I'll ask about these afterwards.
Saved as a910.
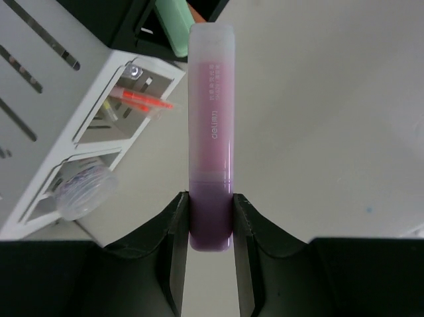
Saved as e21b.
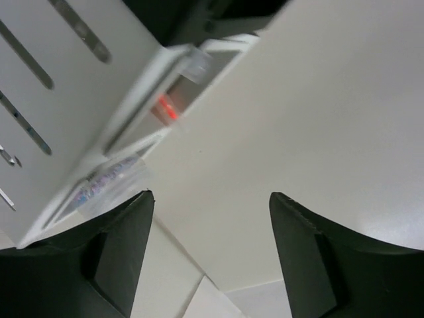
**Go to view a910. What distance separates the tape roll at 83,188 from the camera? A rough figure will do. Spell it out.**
Twenty-three centimetres

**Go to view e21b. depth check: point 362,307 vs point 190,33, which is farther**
Point 190,33

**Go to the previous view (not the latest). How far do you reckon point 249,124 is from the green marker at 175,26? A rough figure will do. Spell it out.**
Thirty-three centimetres

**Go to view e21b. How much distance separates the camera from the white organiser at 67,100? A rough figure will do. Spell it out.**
Eleven centimetres

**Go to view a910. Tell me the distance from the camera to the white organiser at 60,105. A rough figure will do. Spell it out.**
Seventeen centimetres

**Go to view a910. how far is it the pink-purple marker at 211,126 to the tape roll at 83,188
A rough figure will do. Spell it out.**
Sixteen centimetres

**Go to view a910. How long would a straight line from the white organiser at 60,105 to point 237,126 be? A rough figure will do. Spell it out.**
Thirty-six centimetres

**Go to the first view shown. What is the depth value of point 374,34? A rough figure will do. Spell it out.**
Thirty-eight centimetres

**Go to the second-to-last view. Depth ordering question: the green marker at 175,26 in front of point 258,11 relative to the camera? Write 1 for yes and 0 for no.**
1

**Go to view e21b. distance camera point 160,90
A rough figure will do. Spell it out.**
Eleven centimetres

